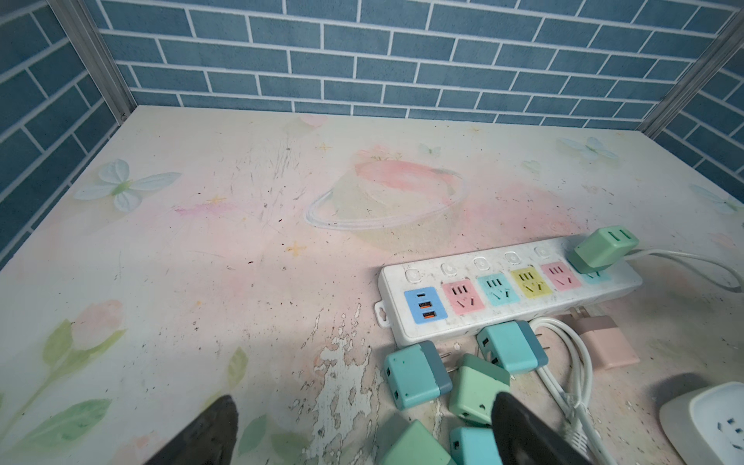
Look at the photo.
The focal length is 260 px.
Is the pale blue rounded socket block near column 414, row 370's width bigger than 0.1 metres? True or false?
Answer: false
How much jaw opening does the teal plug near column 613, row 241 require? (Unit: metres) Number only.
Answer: 0.041
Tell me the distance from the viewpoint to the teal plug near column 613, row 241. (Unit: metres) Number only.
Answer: 0.271
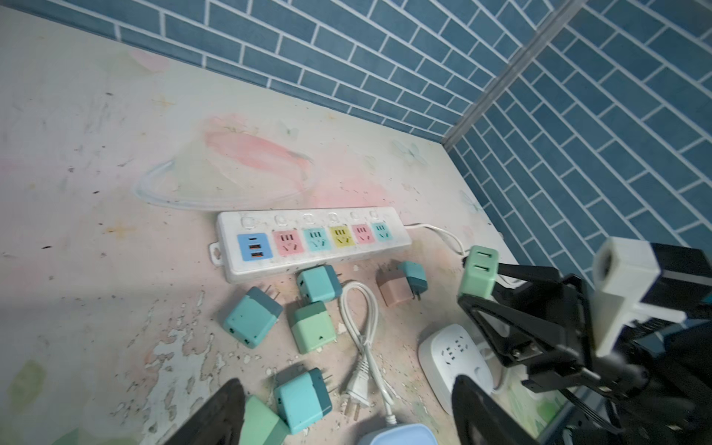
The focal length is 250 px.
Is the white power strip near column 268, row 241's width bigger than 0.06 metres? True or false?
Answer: true
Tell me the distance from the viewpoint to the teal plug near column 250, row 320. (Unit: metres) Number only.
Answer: 0.255
